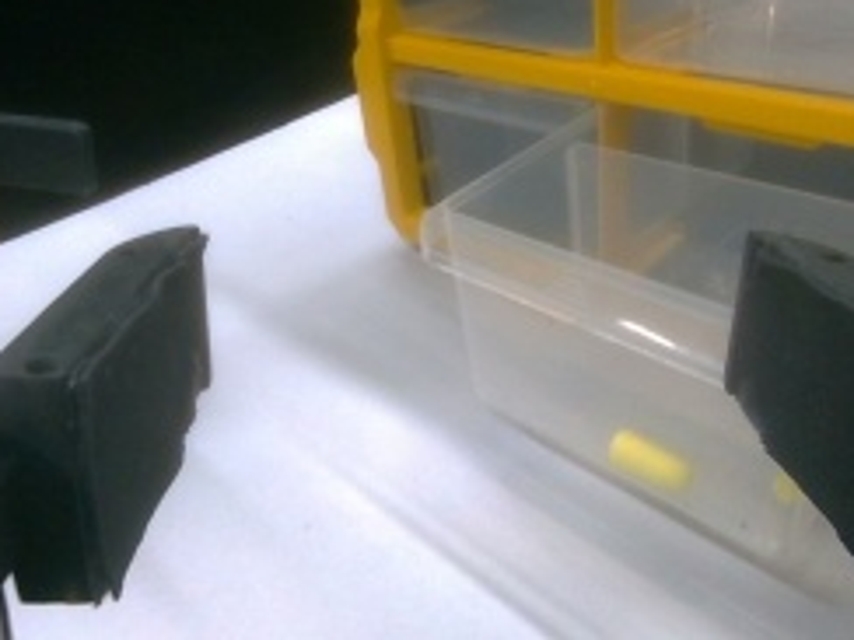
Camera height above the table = 21 cm
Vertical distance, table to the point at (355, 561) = 0 cm
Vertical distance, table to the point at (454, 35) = 12 cm
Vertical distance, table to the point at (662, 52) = 13 cm
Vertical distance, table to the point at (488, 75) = 11 cm
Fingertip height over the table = 15 cm
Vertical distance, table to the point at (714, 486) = 4 cm
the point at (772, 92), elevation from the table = 12 cm
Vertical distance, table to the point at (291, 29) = 7 cm
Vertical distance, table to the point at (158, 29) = 10 cm
